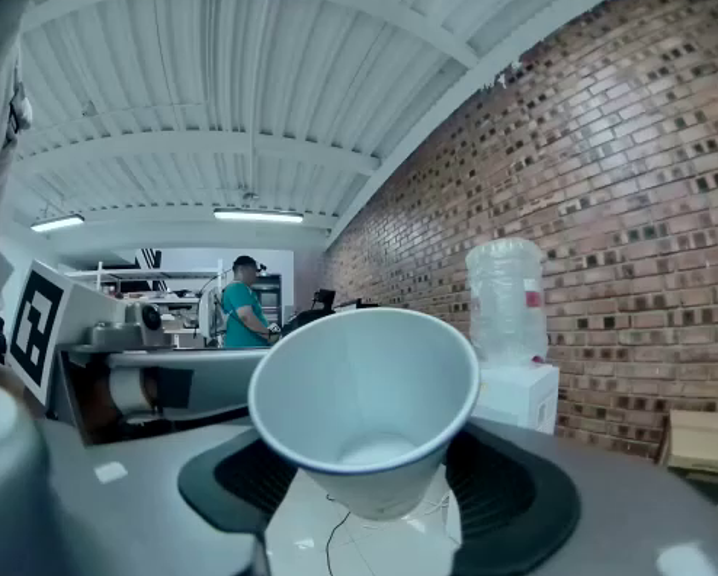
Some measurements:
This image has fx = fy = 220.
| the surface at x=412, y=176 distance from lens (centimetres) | 170.4 |
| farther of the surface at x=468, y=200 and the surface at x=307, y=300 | surface at x=307, y=300 |
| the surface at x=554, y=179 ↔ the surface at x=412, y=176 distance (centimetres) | 115.7 |
